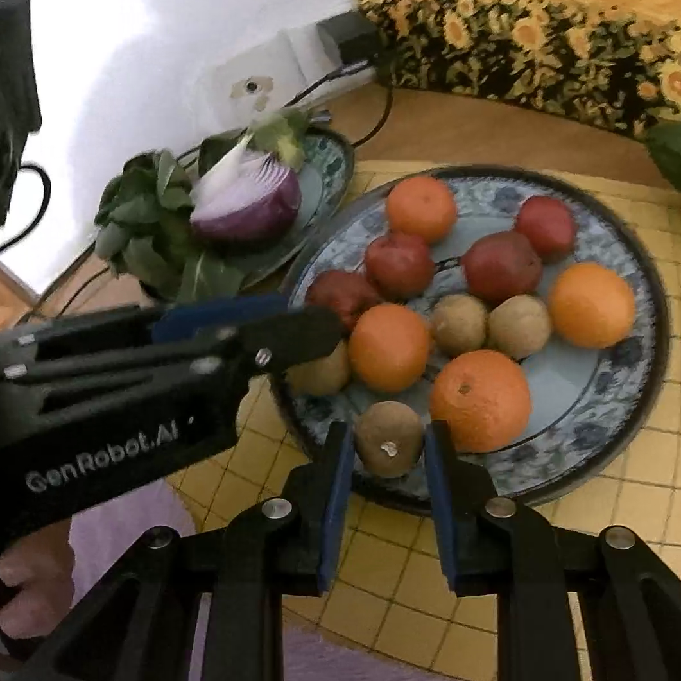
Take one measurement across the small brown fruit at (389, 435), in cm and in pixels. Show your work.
Physical span ≈ 2.5 cm
Edge pixels: (389, 401), (389, 478)
Span in pixels = 478 - 401 = 77 px
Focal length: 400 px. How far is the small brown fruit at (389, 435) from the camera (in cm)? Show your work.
Distance = focal length × physical span / span in pixels = 400 × 2.5 / 77 = 13.0 cm
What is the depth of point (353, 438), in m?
0.113
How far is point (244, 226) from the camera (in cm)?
18.5
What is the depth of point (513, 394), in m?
0.120
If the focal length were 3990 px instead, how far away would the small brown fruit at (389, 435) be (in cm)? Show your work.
Distance = focal length × physical span / span in pixels = 3990 × 2.5 / 77 = 129.5 cm
